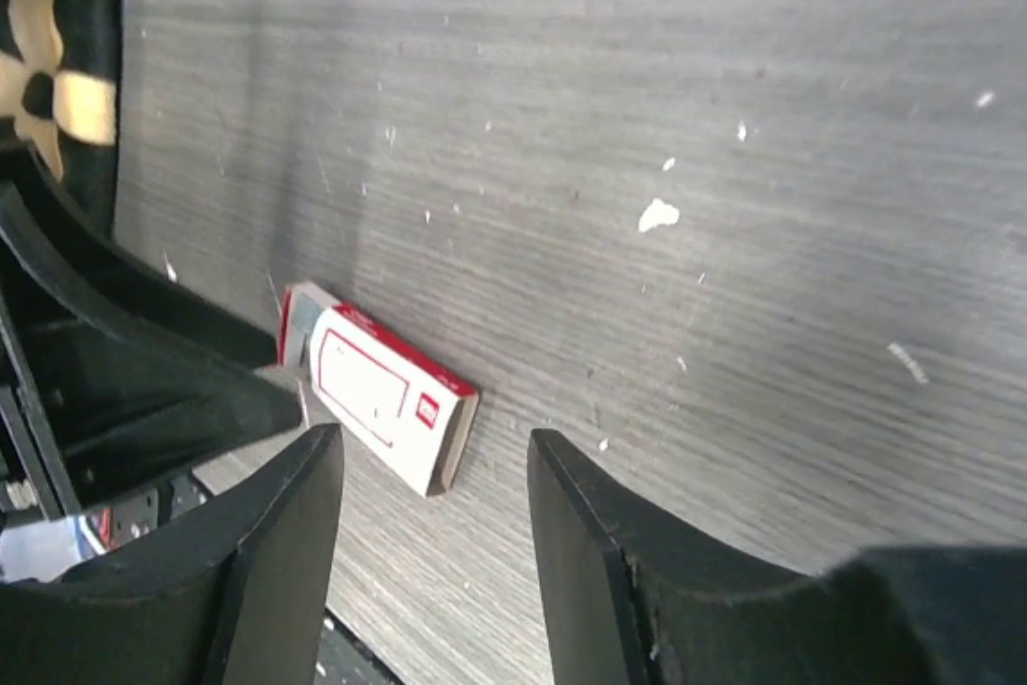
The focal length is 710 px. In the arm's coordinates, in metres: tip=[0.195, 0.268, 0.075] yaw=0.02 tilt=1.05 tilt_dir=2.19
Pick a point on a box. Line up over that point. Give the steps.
Box: at (400, 400)
Where the gripper would land: (599, 411)
Gap right in the picture ~ -0.067 m
Gap up in the picture ~ -0.003 m
Picture right, in the arm's axes = (cos(yaw), sin(yaw)) = (cos(0.02), sin(0.02)) = (1.000, 0.020)
Picture up, in the arm's axes = (-sin(yaw), cos(yaw)) = (-0.020, 1.000)
Move = gap right * picture right + gap up * picture up = -0.067 * (1.000, 0.020) + (-0.003) * (-0.020, 1.000) = (-0.067, -0.004) m
Goal = tip + move = (0.195, 0.268) + (-0.067, -0.004) = (0.128, 0.264) m
Distance to move = sqrt((-0.067)**2 + (-0.004)**2) = 0.067 m
Lined up before moving (within 0.02 m)? 0.067 >= 0.02, so no
